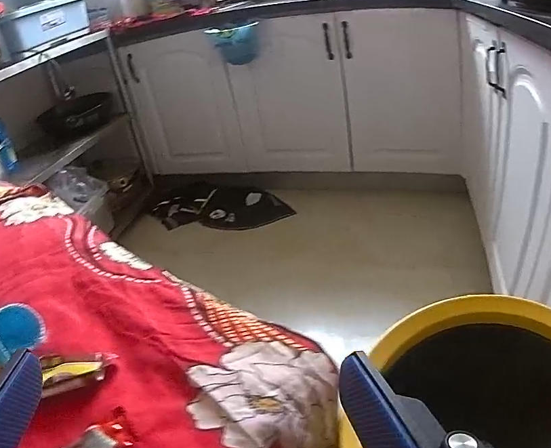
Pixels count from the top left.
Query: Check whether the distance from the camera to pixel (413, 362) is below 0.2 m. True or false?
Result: False
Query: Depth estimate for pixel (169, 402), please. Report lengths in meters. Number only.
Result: 0.26
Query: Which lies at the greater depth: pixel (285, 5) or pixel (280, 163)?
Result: pixel (280, 163)
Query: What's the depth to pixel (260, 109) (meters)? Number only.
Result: 1.48
